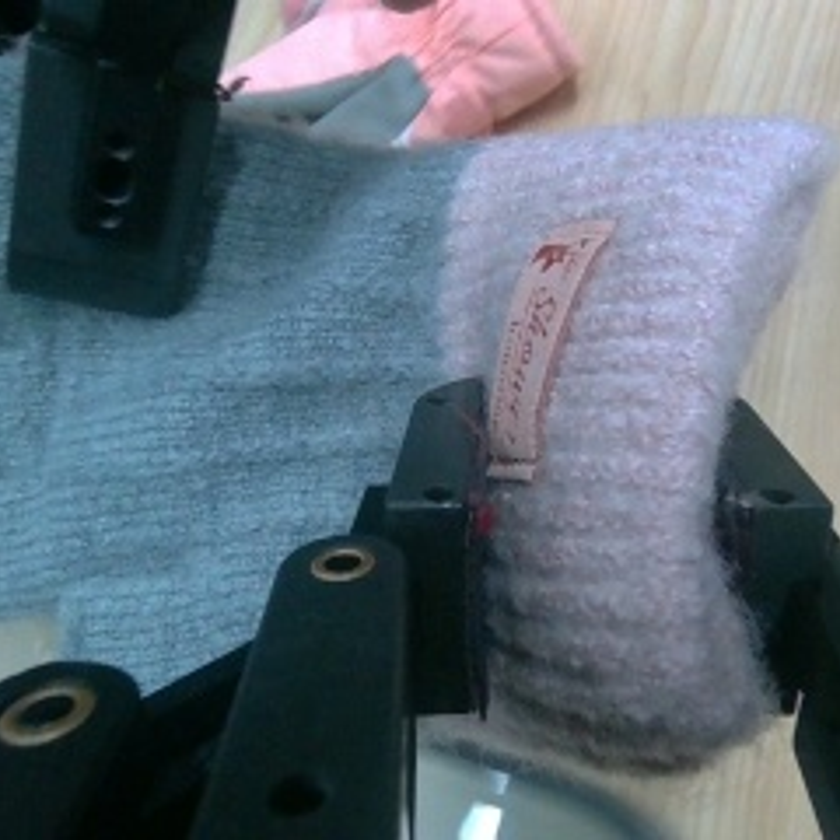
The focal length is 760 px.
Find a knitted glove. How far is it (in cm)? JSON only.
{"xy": [124, 453], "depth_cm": 11.3}
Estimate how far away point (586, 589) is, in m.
0.085
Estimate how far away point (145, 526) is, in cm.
11.4
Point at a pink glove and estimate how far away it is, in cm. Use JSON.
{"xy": [491, 47], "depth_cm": 31.6}
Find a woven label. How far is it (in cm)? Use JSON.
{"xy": [551, 278], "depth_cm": 9.8}
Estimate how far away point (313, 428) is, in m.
0.114
